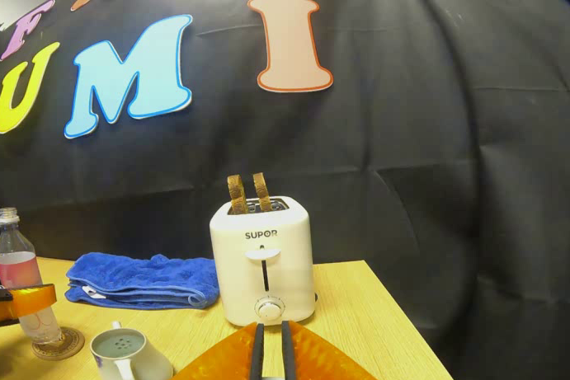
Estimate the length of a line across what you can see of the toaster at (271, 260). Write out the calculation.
True size ≈ 11.6 cm
Opposite edges: (215, 266), (311, 257)
Size in the image = sqrt((311 - 215)^2 + (266 - 257)^2) = 96 px
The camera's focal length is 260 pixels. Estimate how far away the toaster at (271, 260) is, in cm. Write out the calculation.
Depth = focal length * true size / size in the image = 260 * 11.6 / 96 = 31.4 cm
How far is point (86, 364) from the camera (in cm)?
20.9
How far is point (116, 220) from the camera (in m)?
0.528
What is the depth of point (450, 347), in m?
0.403
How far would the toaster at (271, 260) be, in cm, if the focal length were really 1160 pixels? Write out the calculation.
Depth = focal length * true size / size in the image = 1160 * 11.6 / 96 = 140.2 cm
